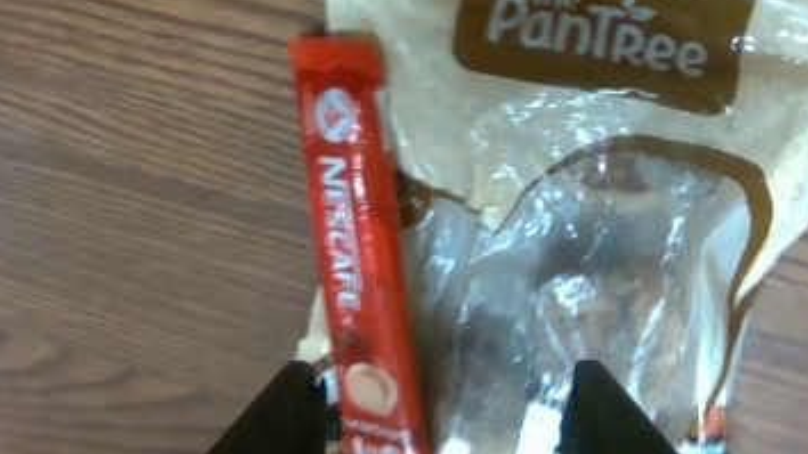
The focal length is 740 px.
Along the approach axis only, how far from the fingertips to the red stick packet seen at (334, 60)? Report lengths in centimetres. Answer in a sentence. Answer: Looking down the gripper's axis, the fingertips are behind the red stick packet seen at (334, 60) by 12.5 centimetres.
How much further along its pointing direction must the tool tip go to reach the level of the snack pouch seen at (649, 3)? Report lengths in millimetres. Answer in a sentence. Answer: The approach depth from the fingertips to the snack pouch seen at (649, 3) is about 106 millimetres.
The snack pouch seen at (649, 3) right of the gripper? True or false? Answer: true
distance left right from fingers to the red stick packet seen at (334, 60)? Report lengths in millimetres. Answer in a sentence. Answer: The left/right displacement of the red stick packet seen at (334, 60) relative to the tool tip is 28 millimetres to the left.
